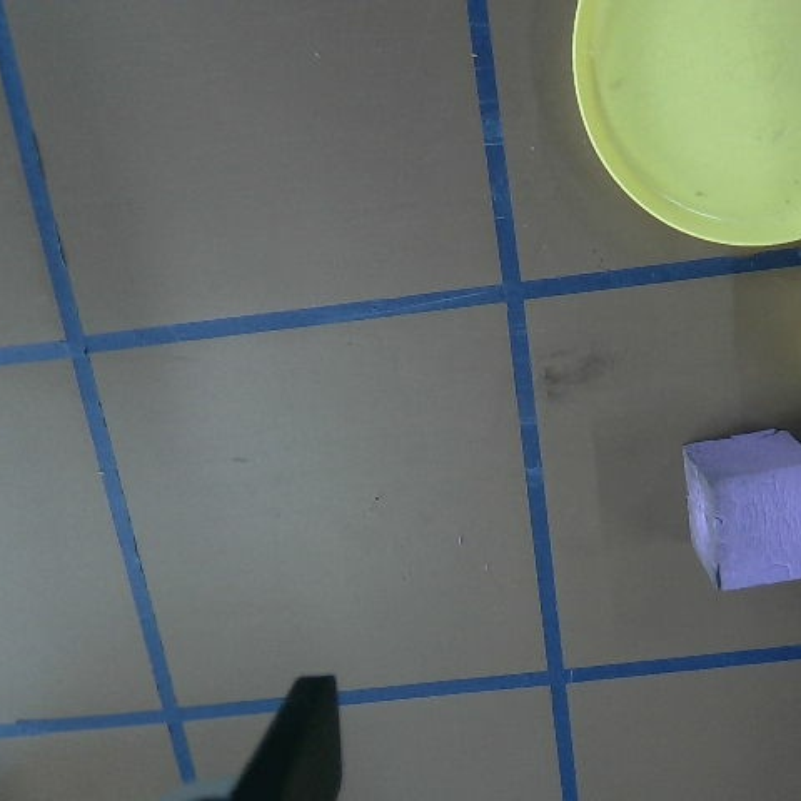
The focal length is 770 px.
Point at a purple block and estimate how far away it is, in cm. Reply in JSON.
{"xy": [753, 484], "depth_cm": 38.3}
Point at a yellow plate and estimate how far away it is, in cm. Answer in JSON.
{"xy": [753, 120], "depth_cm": 39.2}
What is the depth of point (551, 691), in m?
0.481
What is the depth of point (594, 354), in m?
0.425
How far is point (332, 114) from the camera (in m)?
0.394
